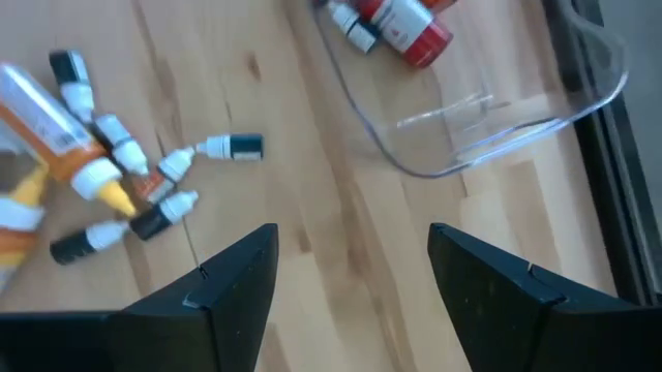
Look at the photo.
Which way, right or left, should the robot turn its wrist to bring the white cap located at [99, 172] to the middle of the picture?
left
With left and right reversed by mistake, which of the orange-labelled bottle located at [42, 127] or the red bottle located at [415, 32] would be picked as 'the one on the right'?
the orange-labelled bottle
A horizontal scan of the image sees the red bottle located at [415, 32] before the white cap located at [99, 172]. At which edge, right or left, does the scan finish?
left
